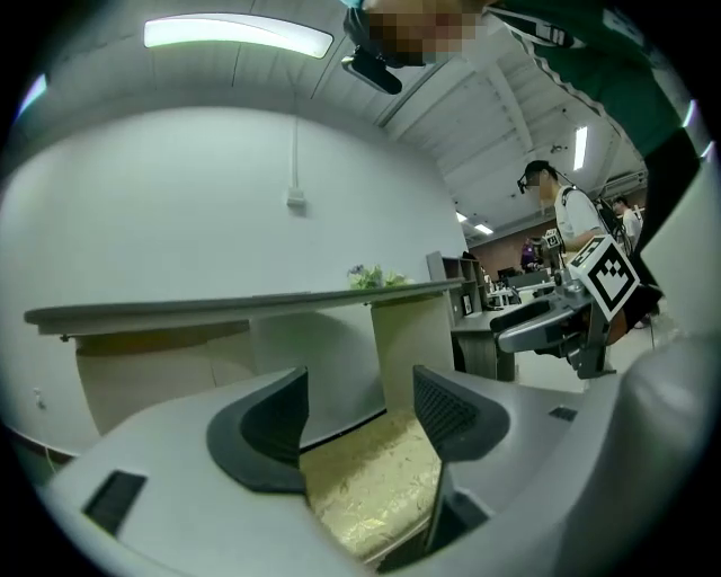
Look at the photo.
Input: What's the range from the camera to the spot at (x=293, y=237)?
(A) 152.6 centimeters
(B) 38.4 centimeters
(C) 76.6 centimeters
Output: C
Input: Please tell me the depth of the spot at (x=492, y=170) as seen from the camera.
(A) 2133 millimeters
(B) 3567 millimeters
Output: A
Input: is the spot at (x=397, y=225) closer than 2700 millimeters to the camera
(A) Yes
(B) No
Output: A
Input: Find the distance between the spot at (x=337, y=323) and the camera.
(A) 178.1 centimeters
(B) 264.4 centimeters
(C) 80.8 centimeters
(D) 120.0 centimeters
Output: C
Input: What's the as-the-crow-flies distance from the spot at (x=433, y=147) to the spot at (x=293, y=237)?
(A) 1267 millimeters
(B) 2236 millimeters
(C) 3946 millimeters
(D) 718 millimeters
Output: B
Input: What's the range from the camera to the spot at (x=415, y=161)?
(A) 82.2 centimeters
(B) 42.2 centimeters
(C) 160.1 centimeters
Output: C
